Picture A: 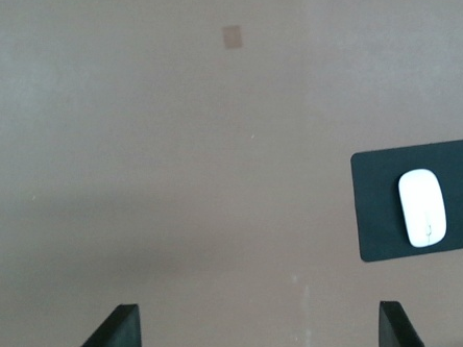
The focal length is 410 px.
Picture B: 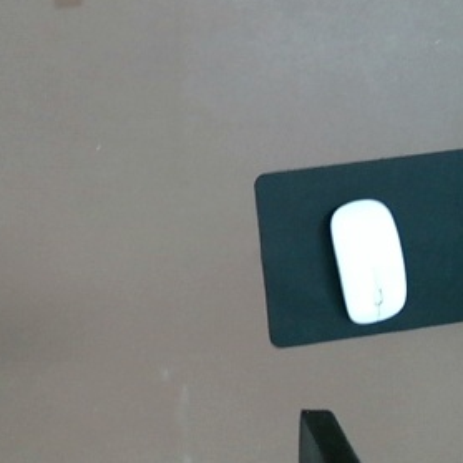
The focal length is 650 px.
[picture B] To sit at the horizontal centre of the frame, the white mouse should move left.
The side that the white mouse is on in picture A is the right.
